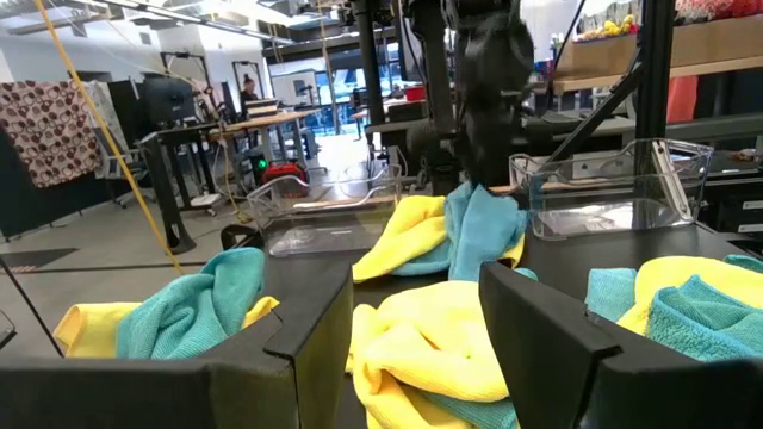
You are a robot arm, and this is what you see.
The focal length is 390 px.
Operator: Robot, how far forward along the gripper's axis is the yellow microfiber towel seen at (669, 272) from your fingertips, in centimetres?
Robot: 20.5 cm
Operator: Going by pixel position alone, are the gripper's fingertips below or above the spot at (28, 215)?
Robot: below
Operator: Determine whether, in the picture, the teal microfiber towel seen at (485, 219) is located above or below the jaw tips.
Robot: above
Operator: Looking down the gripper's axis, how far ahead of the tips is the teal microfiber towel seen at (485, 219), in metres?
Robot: 0.323 m
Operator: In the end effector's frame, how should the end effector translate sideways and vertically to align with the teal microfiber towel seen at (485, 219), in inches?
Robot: right: 4.1 in, then down: 3.9 in
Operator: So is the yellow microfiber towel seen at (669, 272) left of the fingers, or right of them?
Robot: right
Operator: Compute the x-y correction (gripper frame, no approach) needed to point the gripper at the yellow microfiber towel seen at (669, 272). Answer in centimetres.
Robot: right: 24.0 cm, then down: 10.4 cm
